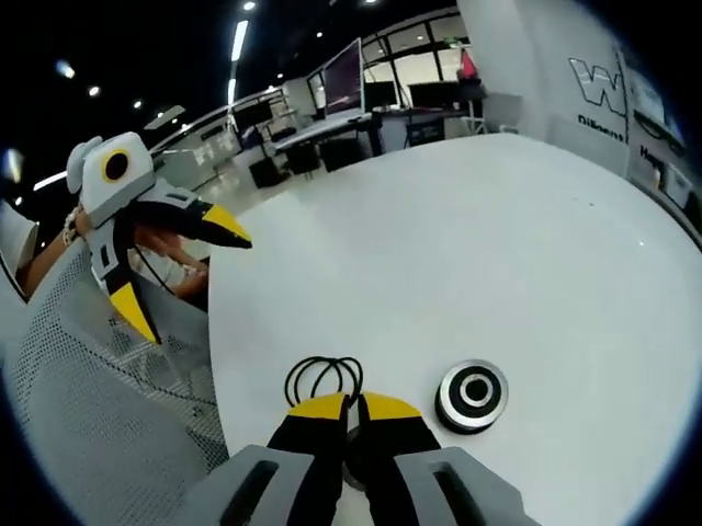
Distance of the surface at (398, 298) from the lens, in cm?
approx. 19.0 cm

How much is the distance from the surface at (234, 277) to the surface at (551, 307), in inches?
approx. 13.5 in

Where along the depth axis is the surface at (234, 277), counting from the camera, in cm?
approx. 26.7 cm

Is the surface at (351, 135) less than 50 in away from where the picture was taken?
no

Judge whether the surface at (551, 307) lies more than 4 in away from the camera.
yes

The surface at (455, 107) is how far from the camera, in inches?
approx. 66.2 in

